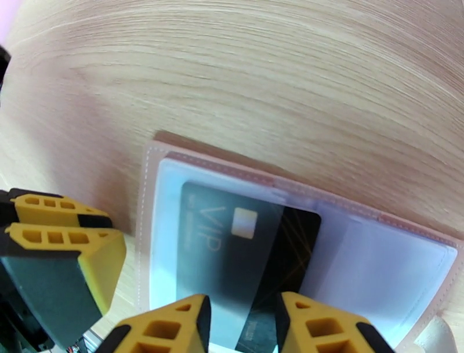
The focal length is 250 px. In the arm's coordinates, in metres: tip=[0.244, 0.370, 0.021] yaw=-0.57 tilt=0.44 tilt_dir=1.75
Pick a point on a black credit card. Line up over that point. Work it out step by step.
Black credit card: at (245, 248)
Going straight down, the gripper lands at: (250, 292)
Offset right in the image ≈ -0.002 m
Offset up in the image ≈ 0.021 m
Image right, in the arm's axes = (cos(yaw), sin(yaw)) = (cos(-0.57), sin(-0.57)) = (0.842, -0.540)
Image up, in the arm's axes = (-sin(yaw), cos(yaw)) = (0.540, 0.842)
Move = offset right · image right + offset up · image up = -0.002 · (0.842, -0.540) + 0.021 · (0.540, 0.842) = (0.010, 0.019) m
Target = tip + move = (0.244, 0.370) + (0.010, 0.019) = (0.254, 0.389) m
Length of the move = √(0.010² + 0.019²) = 0.021 m
Lined up to begin with (within 0.02 m)? 0.021 ≥ 0.02, so no
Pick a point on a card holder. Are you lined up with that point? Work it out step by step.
Card holder: at (379, 266)
Going straight down, the gripper lands at: (250, 292)
Offset right in the image ≈ 0.055 m
Offset up in the image ≈ 0.015 m
Image right, in the arm's axes = (cos(yaw), sin(yaw)) = (cos(-0.57), sin(-0.57)) = (0.842, -0.540)
Image up, in the arm's axes = (-sin(yaw), cos(yaw)) = (0.540, 0.842)
Move = offset right · image right + offset up · image up = 0.055 · (0.842, -0.540) + 0.015 · (0.540, 0.842) = (0.054, -0.017) m
Target = tip + move = (0.244, 0.370) + (0.054, -0.017) = (0.298, 0.353) m
Length of the move = √(0.054² + (-0.017)²) = 0.057 m
Lined up (within 0.02 m)? 0.057 ≥ 0.02, so no
